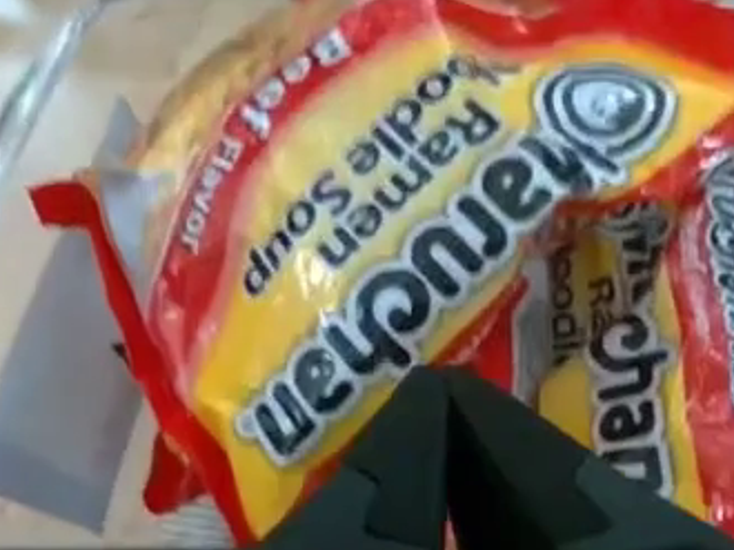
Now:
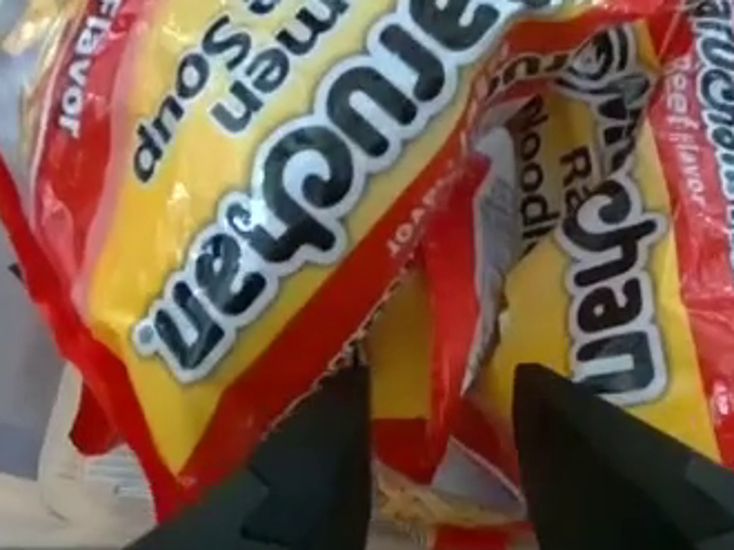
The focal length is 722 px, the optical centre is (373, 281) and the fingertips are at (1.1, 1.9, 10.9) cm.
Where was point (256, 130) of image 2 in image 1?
[353, 267]
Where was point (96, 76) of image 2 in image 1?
[217, 206]
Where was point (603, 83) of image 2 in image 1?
[627, 222]
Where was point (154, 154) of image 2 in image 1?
[263, 275]
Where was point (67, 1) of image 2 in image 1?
[193, 140]
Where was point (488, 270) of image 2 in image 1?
[523, 376]
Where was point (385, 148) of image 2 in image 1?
[456, 291]
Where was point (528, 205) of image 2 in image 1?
[558, 321]
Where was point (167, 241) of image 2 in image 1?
[271, 347]
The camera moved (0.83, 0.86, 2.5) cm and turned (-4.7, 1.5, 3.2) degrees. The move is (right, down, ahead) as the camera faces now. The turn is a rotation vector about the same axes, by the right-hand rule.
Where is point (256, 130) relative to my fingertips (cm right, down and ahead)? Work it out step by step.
Same point in image 1: (353, 267)
Lens distortion: small
Without the rotation = (353, 267) rotated by (4.7, -1.5, -3.2) degrees = (332, 209)
Disparity in y = 209 - 130 = 79 px
Pixels from centre = 209 - 281 = -72 px
Depth = (focal length · move down - pixels from centre · move ahead) / disparity = (722 · 0.86 - (-72) · 2.5) / 79 = (620.92 - (-180)) / 79 = 800.92 / 79 = 10.1 cm
Right of the camera = (x - centre x) · depth / focal length = (256 - 373) · 10.1 / 722 = -1.6 cm
Down from the camera = (y - centre y) · depth / focal length = (130 - 281) · 10.1 / 722 = -2.1 cm
From the fingertips = (right, down, depth) - fingertips = (-1.6, -2.1, 10.1) - (1.1, 1.9, 10.9) = (-2.7, -4.0, -0.8) cm
Is that point where the fingertips would close? no
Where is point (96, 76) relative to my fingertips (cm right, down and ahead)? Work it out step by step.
Same point in image 1: (217, 206)
Lens distortion: small
Without the rotation = (217, 206) rotated by (4.7, -1.5, -3.2) degrees = (189, 154)
Disparity in x = 189 - 96 = 93 px
Pixels from centre = 189 - 373 = -184 px
Depth = (focal length · move right - pixels from centre · move ahead) / disparity = (722 · 0.83 - (-184) · 2.5) / 93 = (599.26 - (-460)) / 93 = 1059.26 / 93 = 11.4 cm
Right of the camera = (x - centre x) · depth / focal length = (96 - 373) · 11.4 / 722 = -4.4 cm
Down from the camera = (y - centre y) · depth / focal length = (76 - 281) · 11.4 / 722 = -3.2 cm
From the fingertips = (right, down, depth) - fingertips = (-4.4, -3.2, 11.4) - (1.1, 1.9, 10.9) = (-5.5, -5.1, 0.5) cm
Is that point where the fingertips would close? no
